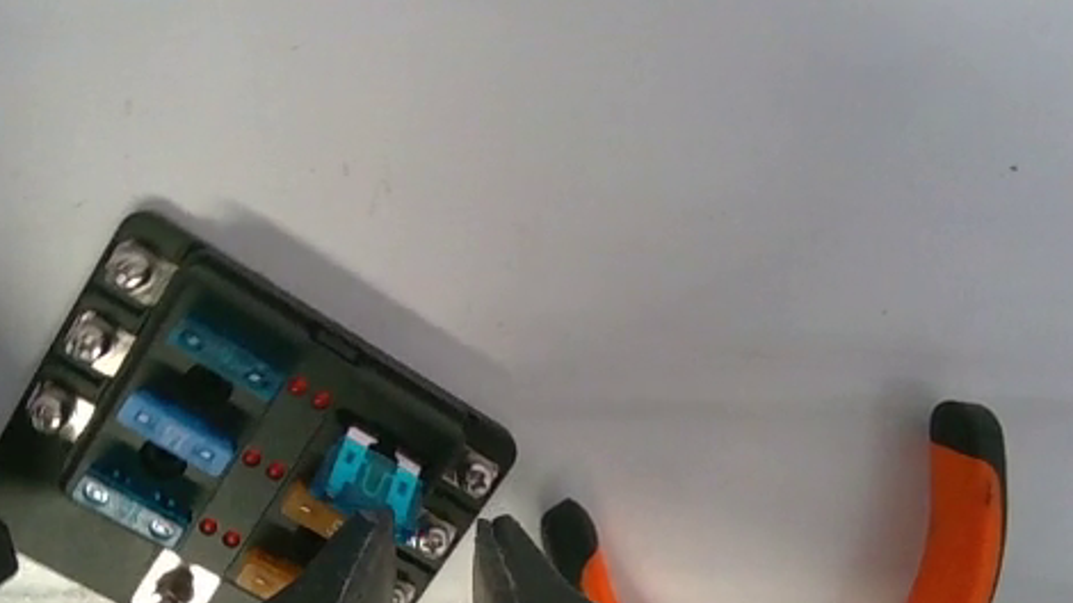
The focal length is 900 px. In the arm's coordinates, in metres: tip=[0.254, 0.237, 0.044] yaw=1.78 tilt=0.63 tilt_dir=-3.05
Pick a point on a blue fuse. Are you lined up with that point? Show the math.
Blue fuse: pixel (151, 416)
Spot straight below the gripper: (410, 488)
Offset right in the picture ≈ -0.047 m
Offset up in the picture ≈ 0.015 m
Picture right, in the arm's axes = (cos(yaw), sin(yaw)) = (cos(1.78), sin(1.78)) = (-0.208, 0.978)
Picture up, in the arm's axes = (-sin(yaw), cos(yaw)) = (-0.978, -0.208)
Move = offset right · picture right + offset up · picture up = -0.047 · (-0.208, 0.978) + 0.015 · (-0.978, -0.208) = (-0.005, -0.049) m
Goal = tip + move = (0.254, 0.237) + (-0.005, -0.049) = (0.249, 0.188) m
Length of the move = √((-0.005)² + (-0.049)²) = 0.049 m
Lined up (within 0.02 m)? 0.049 ≥ 0.02, so no
